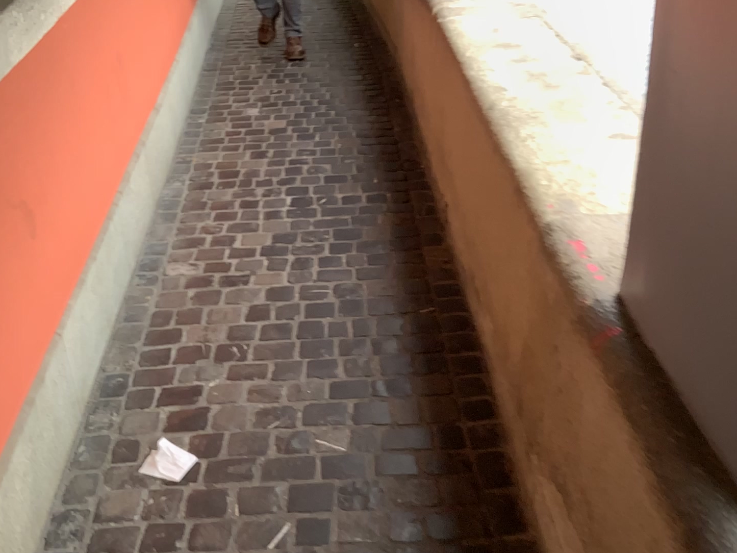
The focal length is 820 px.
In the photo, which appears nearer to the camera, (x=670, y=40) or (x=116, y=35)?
(x=670, y=40)

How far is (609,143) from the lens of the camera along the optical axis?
1.89 metres

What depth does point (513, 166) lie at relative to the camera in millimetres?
1823

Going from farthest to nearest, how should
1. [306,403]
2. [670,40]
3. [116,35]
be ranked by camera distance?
[116,35], [306,403], [670,40]

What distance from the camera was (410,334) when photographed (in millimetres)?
2386

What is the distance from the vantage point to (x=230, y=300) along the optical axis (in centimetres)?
259

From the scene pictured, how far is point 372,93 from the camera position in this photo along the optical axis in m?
4.23

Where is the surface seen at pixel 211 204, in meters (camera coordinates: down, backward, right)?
(-0.28, -3.20, -0.62)

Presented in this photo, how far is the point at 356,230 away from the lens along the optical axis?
296cm

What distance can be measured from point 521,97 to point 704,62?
1.24 m

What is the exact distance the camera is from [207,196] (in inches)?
128

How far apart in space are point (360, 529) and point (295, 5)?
3755 mm

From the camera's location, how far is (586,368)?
1275mm

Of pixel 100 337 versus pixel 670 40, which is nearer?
pixel 670 40

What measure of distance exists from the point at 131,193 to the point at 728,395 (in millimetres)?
2336

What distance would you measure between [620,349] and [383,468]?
85 cm

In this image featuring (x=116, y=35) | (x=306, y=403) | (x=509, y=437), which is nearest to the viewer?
(x=509, y=437)

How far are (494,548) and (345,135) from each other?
2403 mm

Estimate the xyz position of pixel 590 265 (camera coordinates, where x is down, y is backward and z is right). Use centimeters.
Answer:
(-2, -143, 39)

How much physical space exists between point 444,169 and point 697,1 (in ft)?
5.96

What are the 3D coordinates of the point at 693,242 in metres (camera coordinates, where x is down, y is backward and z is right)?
(-0.04, -1.03, 0.41)

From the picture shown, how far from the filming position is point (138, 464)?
1.96 meters
